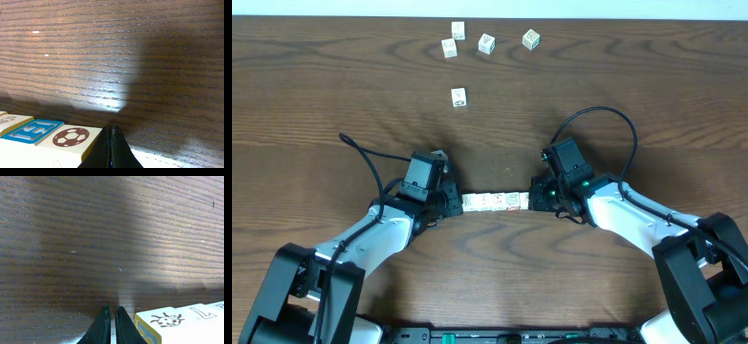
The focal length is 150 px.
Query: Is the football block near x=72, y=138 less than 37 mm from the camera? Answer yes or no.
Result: No.
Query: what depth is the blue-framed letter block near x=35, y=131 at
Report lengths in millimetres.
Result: 95 mm.
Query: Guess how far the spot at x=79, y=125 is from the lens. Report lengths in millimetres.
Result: 105 mm.
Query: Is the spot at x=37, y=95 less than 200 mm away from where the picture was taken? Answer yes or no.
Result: Yes.
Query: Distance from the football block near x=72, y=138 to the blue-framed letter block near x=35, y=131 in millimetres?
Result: 27 mm.
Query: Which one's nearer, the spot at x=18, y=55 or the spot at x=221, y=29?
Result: The spot at x=221, y=29.
